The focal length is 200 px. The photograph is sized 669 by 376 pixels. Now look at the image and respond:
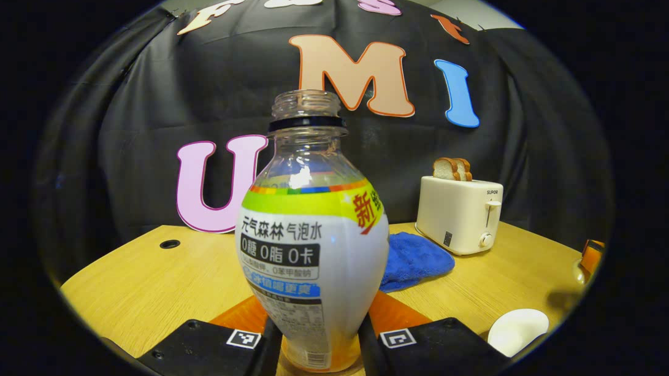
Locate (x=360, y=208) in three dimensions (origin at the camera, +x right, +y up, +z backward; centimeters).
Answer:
(0.9, -0.7, -6.4)

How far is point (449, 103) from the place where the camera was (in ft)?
1.67

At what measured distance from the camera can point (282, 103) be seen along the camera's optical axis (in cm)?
6.8

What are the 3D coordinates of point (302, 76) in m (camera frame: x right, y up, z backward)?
(-0.077, 0.335, -0.435)

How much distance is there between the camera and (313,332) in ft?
0.22

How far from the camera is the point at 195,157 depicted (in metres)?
0.44

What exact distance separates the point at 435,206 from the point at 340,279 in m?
0.40

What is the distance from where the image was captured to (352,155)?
1.601 feet

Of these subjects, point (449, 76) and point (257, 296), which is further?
point (449, 76)

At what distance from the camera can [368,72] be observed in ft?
1.47

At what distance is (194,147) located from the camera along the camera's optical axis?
440 millimetres

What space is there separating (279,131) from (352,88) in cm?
47.5

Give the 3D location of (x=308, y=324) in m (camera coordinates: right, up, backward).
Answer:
(-0.010, -0.066, -0.065)

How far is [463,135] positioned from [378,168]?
343mm

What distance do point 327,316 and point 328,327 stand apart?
1.3cm

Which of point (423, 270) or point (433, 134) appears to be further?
point (433, 134)

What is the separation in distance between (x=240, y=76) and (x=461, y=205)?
2.099ft

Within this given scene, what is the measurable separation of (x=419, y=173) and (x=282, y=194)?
53.1 centimetres

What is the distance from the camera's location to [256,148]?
47.1 centimetres

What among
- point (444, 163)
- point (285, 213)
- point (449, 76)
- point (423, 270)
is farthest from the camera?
point (449, 76)

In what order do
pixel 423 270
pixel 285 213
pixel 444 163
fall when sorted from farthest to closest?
1. pixel 444 163
2. pixel 423 270
3. pixel 285 213

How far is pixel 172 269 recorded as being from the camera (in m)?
0.23
